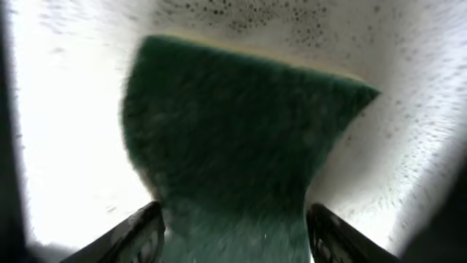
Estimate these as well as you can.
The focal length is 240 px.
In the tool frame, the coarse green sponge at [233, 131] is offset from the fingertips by 0.0 centimetres to the right, 3.5 centimetres up and 0.6 centimetres forward.
